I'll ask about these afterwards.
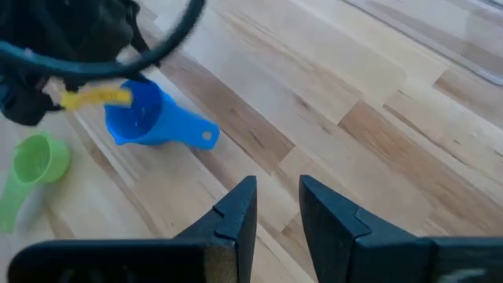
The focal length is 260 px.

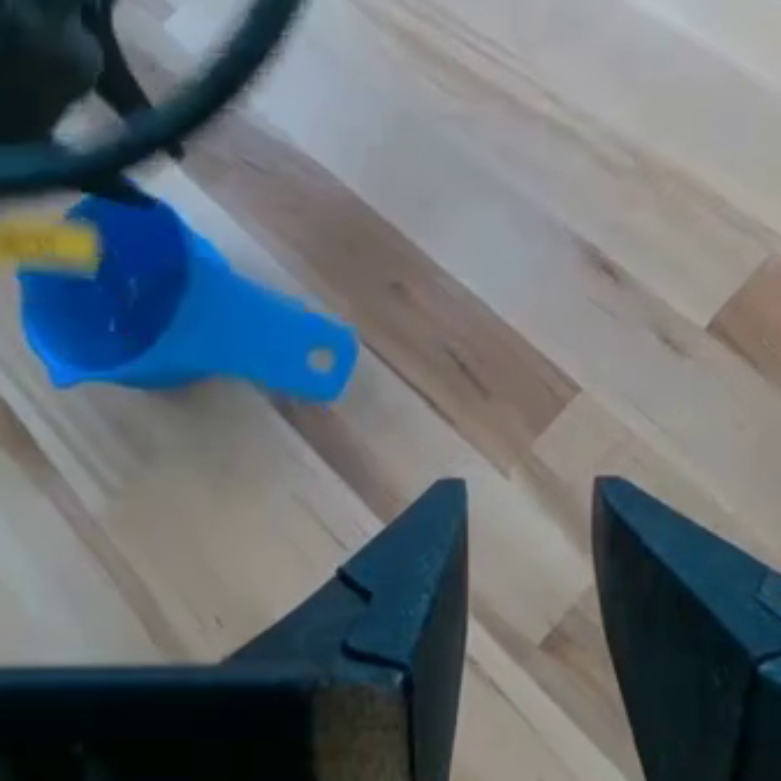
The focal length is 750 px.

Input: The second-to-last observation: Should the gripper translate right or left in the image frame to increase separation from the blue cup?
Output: right
